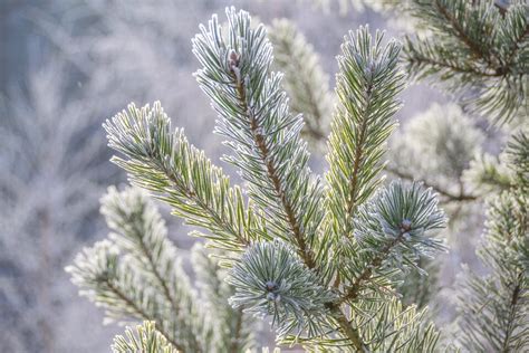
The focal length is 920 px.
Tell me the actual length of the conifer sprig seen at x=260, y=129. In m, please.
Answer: That's around 0.164 metres.
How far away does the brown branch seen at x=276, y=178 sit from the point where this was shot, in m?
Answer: The camera is 0.580 metres from the brown branch seen at x=276, y=178.
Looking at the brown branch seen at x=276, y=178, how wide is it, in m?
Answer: Around 0.005 metres, I'd say.
